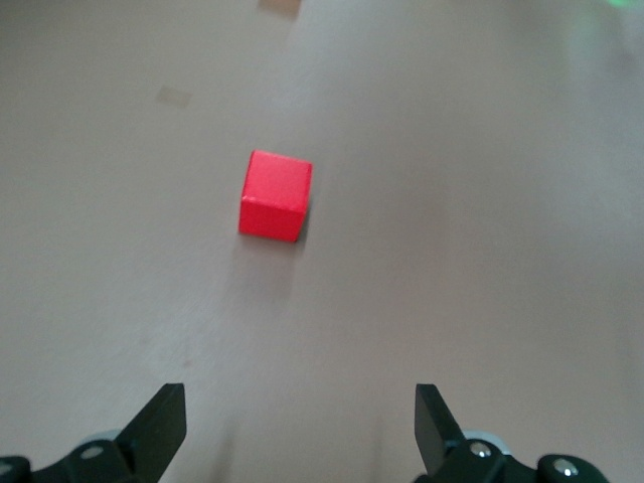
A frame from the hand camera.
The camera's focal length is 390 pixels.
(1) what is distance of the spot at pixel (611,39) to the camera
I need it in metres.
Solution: about 0.660 m
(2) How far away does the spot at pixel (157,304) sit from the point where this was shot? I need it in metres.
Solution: about 0.275 m
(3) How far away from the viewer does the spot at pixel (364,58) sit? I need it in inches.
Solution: about 18.5 in
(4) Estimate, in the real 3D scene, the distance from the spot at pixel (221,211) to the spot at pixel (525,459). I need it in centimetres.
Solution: about 30.0 cm
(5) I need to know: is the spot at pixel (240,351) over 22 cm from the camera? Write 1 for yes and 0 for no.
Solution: 1
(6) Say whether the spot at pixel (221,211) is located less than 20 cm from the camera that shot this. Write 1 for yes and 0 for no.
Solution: 0
